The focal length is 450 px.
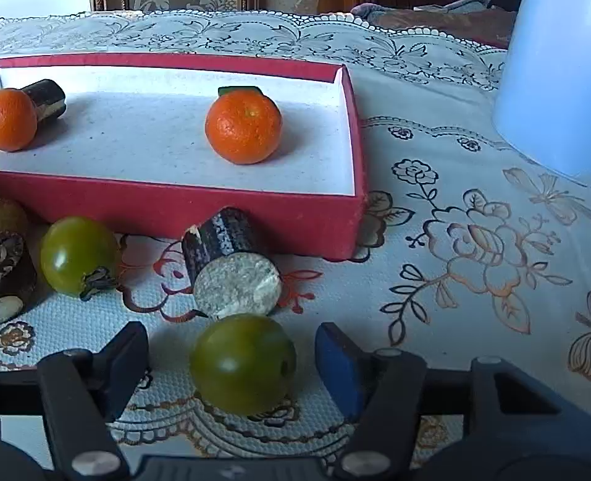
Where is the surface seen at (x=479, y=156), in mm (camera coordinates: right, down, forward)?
(133, -58, 308)

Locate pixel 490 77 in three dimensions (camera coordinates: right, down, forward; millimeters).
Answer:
(233, -184, 483)

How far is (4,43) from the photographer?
50.7 centimetres

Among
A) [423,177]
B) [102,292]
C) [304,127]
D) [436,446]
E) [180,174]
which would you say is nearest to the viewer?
[436,446]

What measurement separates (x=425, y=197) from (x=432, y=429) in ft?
0.491

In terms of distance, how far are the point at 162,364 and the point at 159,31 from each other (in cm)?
49.9

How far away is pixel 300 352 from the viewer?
0.170 metres

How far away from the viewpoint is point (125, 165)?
0.846 ft

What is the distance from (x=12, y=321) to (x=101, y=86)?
25.1cm

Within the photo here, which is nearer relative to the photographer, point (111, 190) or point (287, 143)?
point (111, 190)

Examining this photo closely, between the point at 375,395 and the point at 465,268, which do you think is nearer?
the point at 375,395

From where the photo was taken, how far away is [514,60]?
1.079 ft

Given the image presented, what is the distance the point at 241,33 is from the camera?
526 mm

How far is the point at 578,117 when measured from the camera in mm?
289

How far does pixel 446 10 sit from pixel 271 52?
107.8 cm

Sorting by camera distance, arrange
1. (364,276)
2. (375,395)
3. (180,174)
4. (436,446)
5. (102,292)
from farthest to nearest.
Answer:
(180,174) > (364,276) > (102,292) > (436,446) > (375,395)

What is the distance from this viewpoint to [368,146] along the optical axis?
0.998 ft

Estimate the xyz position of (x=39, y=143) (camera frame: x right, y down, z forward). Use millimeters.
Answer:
(-175, -67, 278)

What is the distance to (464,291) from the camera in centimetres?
20.3

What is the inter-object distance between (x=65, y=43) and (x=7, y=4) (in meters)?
0.461

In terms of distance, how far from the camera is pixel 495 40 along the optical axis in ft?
3.635

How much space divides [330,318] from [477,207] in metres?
0.129

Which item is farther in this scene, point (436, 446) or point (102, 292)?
point (102, 292)
